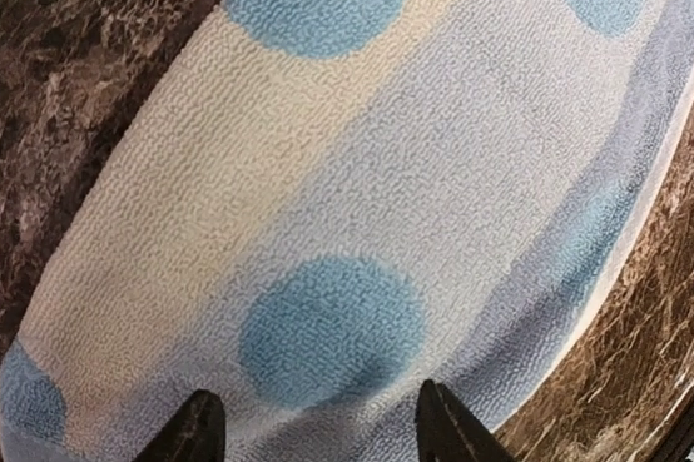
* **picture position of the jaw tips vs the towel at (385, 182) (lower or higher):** lower
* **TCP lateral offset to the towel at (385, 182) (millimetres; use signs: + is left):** -14
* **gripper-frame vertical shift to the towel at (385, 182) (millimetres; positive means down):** -47
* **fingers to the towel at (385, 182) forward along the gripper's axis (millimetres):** 26
